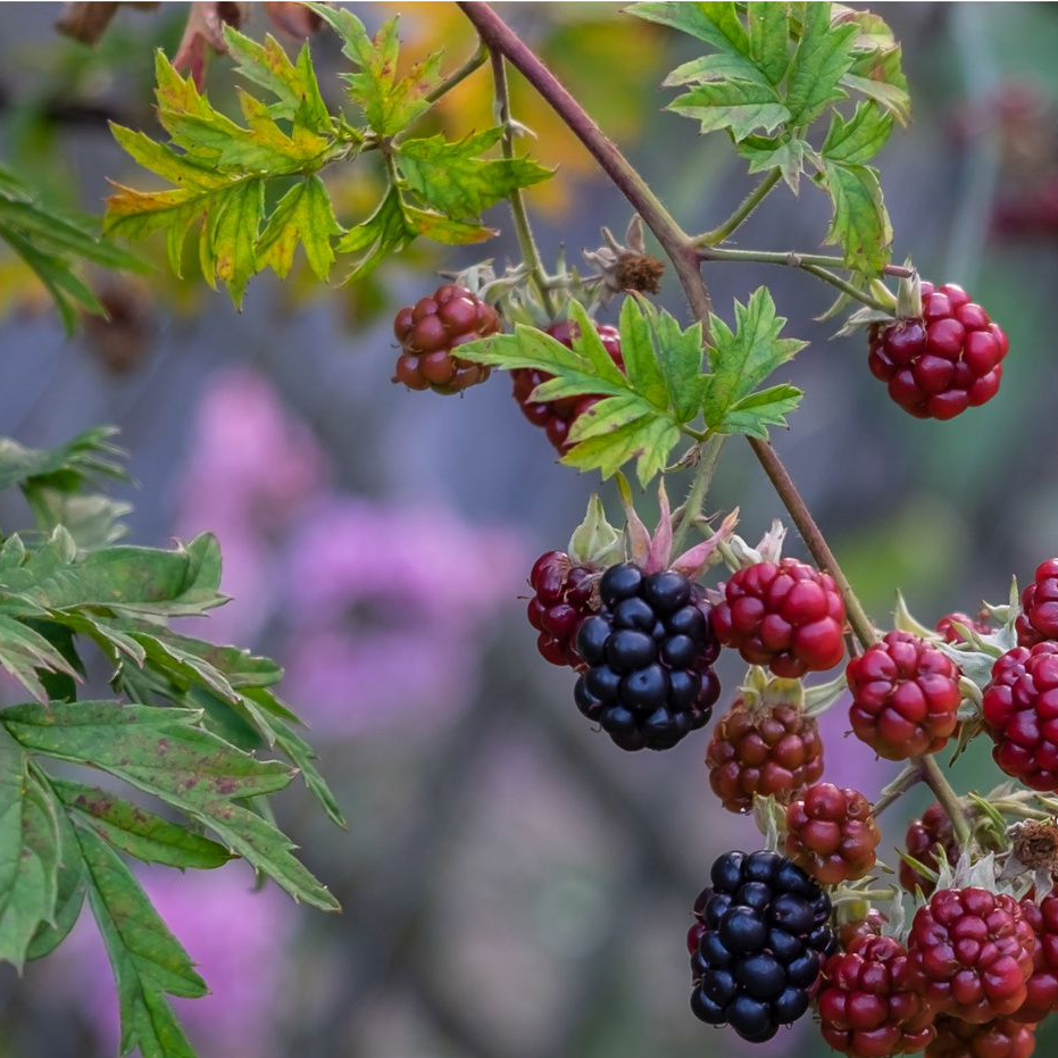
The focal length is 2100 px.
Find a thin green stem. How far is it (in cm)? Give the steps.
Location: (515, 192)
Edge pixels: (483, 43), (544, 314)
Size in pixels = √((544 - 483)² + (314 - 43)²) = 278 px
True size ≈ 3.2 cm
Depth = focal length · true size / size in pixels = 2100 · 3.2 / 278 = 24.2 cm
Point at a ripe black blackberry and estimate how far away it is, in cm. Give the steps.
Location: (758, 943)
Edge pixels: (743, 1036), (773, 852)
Size in pixels = √((773 - 743)² + (1036 - 852)²) = 186 px
True size ≈ 2.1 cm
Depth = focal length · true size / size in pixels = 2100 · 2.1 / 186 = 23.7 cm
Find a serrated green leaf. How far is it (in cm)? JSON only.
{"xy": [148, 984], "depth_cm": 22.6}
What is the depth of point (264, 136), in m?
0.23
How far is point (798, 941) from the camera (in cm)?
24.3
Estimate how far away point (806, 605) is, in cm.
22.2
